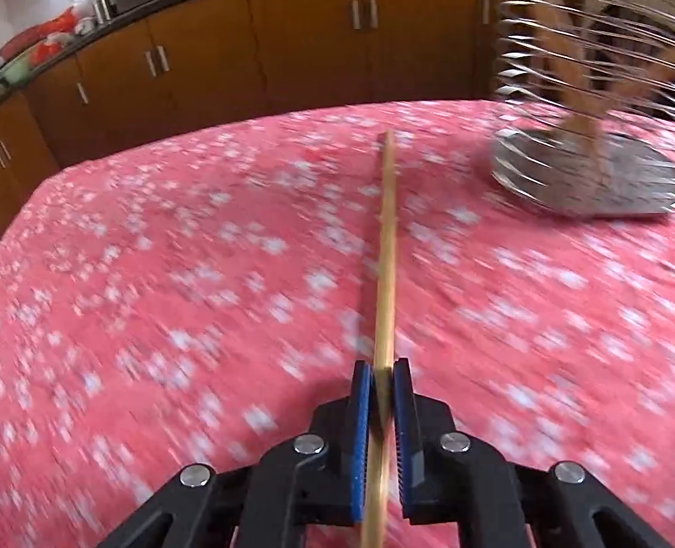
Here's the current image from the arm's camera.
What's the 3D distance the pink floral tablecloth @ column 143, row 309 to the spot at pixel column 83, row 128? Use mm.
Approx. 1623 mm
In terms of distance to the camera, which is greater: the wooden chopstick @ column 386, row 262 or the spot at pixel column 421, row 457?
The wooden chopstick @ column 386, row 262
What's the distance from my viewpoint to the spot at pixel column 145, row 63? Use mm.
Approx. 1066 mm
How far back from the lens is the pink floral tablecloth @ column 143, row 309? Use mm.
Approx. 167 mm
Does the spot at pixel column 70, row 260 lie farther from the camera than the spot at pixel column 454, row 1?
No
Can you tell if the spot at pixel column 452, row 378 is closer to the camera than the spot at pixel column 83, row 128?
Yes
